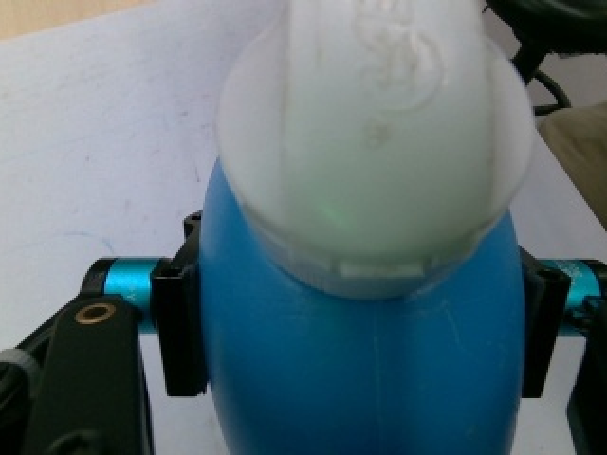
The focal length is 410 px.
Question: How far off is the surface at x=95, y=124 from whoever took this picture?
[1] 0.66 meters
[2] 1.45 meters
[3] 0.30 meters
Answer: 3

Question: dist the surface at x=560, y=105 to the surface at x=95, y=124?
[1] 0.98 meters
[2] 3.68 meters
[3] 1.90 meters
Answer: 1

Question: Say the depth of the surface at x=55, y=253.
[1] 0.40 meters
[2] 0.17 meters
[3] 0.26 meters
[4] 0.11 meters
Answer: 3

Question: Give me the depth of the surface at x=560, y=105.
[1] 1.65 meters
[2] 0.92 meters
Answer: 2

Question: The surface at x=61, y=165 or the surface at x=604, y=67, farther from camera?
[1] the surface at x=61, y=165
[2] the surface at x=604, y=67
Answer: 2

